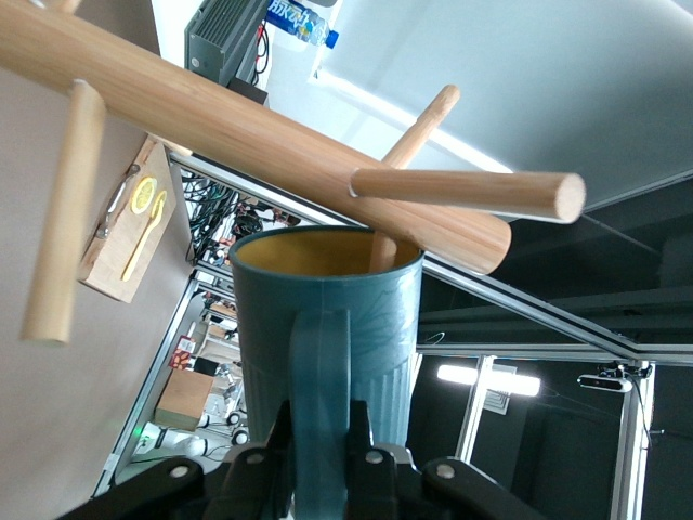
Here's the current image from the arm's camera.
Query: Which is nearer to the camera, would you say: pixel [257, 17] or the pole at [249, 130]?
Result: The pole at [249, 130].
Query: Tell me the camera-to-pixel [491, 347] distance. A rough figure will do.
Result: Approx. 1.58 meters.
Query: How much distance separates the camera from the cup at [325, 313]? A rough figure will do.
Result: Approx. 0.13 meters.
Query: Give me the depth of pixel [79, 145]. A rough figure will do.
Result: Approx. 0.12 meters.
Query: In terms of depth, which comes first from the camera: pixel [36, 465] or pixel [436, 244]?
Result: Pixel [436, 244].
